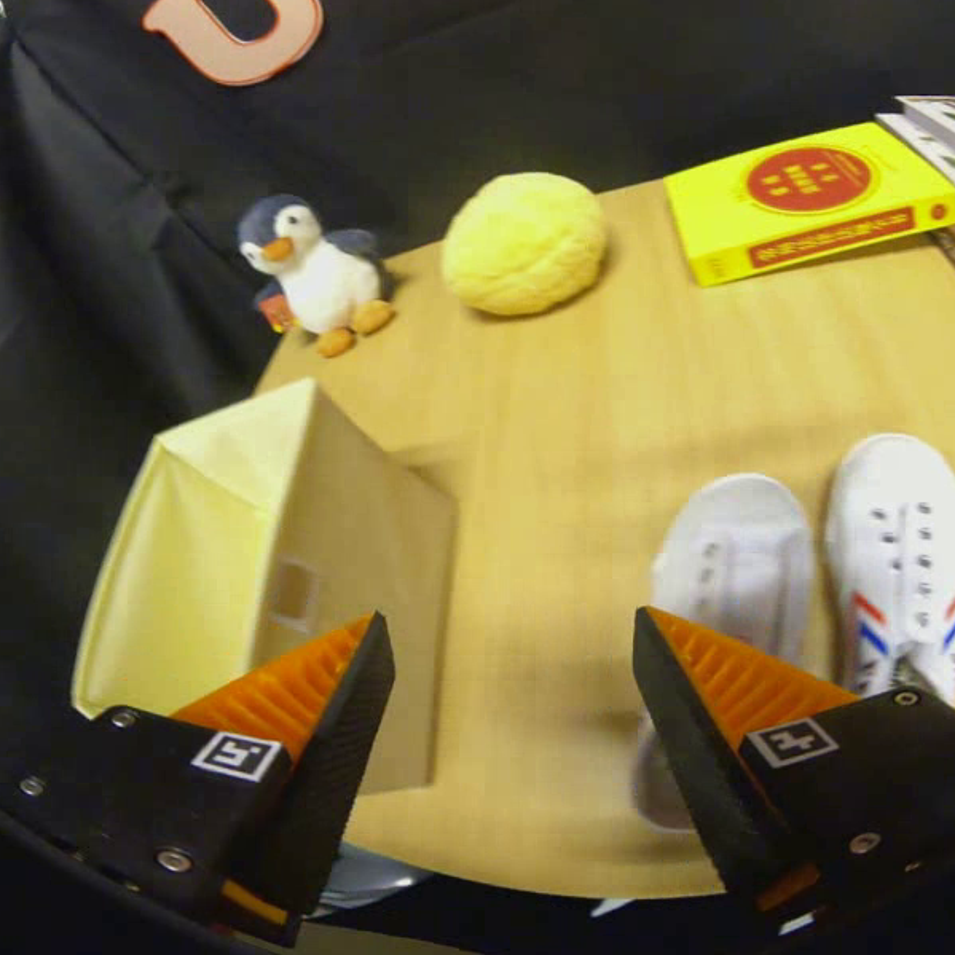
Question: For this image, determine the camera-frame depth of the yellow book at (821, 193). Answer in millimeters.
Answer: Around 356mm.

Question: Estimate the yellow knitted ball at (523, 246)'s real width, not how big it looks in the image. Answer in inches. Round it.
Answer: Around 6in.

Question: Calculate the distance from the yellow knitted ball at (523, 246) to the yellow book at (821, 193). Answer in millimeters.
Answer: Around 273mm.

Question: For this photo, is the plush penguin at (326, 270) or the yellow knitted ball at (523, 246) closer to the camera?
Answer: The yellow knitted ball.

